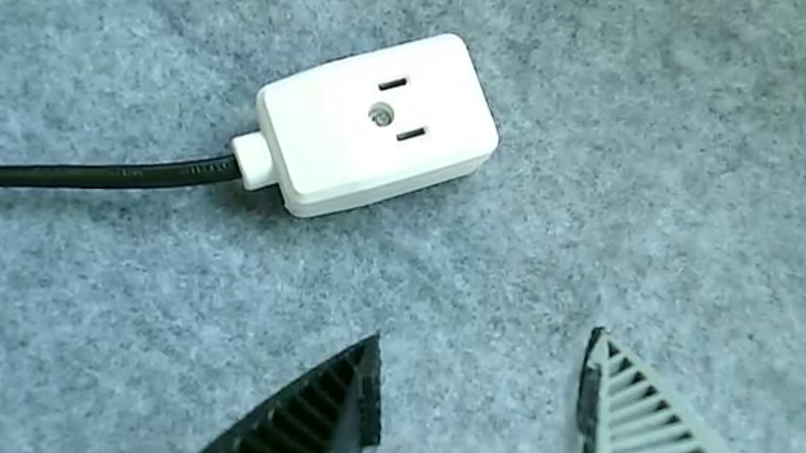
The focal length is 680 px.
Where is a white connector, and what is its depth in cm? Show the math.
Position in the image: (384, 124)
Endpoints: (239, 165), (482, 94)
Size in pixels = √((482 − 239)² + (165 − 94)²) = 253 px
Actual size ≈ 5.7 cm
Distance = focal length × actual size / size in pixels = 680 × 5.7 / 253 = 15.3 cm
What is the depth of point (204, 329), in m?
0.152
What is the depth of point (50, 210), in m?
0.151
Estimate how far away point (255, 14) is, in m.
0.170
